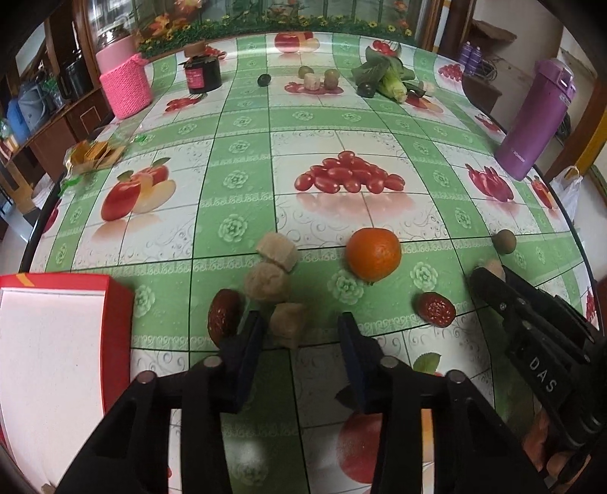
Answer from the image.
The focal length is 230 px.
Camera-wise, the surface at (464, 223) or the surface at (130, 312), which is closer? Reply in plain English.
Comparing the surface at (464, 223) and the surface at (130, 312), the smaller distance from the camera belongs to the surface at (130, 312).

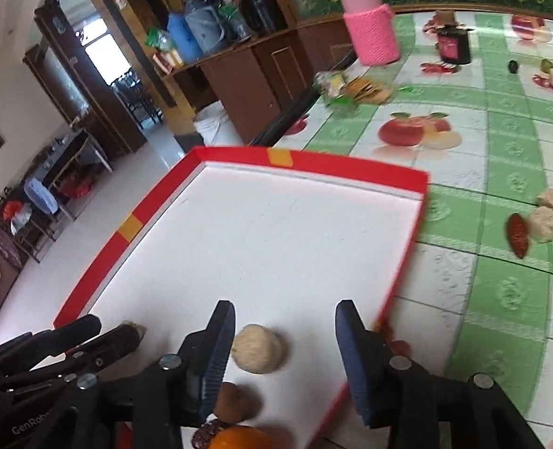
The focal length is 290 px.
Camera-wise, the surface at (326, 344) or the surface at (471, 61), which is closer? Reply in plain English.
Comparing the surface at (326, 344) and the surface at (471, 61), the smaller distance from the camera belongs to the surface at (326, 344).

